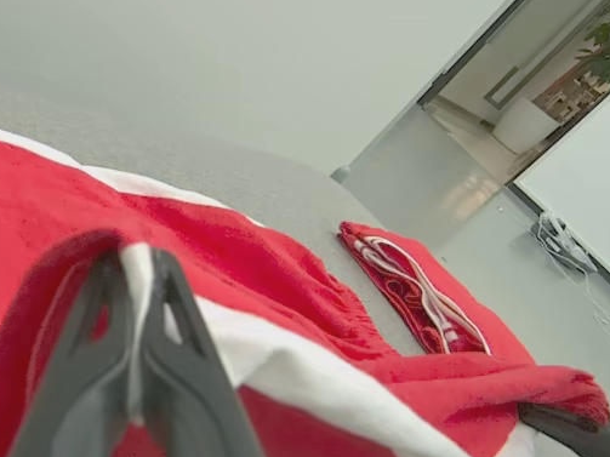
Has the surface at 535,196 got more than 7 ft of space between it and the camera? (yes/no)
yes
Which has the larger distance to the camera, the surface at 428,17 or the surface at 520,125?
The surface at 520,125 is the farther one.
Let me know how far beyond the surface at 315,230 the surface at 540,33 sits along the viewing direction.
13.7 ft, approximately.
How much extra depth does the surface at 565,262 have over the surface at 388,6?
The surface at 565,262 sits 8.8 ft further back.
